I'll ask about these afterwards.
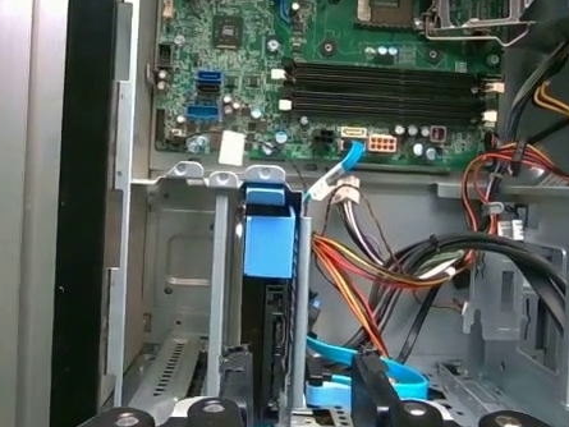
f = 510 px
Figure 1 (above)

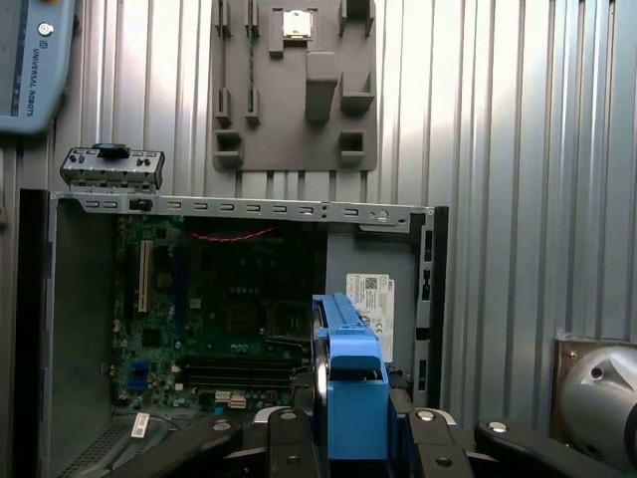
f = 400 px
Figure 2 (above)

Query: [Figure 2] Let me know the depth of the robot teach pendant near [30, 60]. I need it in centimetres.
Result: 46.1 cm
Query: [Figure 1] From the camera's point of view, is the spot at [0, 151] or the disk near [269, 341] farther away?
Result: the spot at [0, 151]
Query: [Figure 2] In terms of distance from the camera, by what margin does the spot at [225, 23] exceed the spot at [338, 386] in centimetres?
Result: 33.5 cm
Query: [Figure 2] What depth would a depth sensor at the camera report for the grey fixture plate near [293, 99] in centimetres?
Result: 49.5 cm
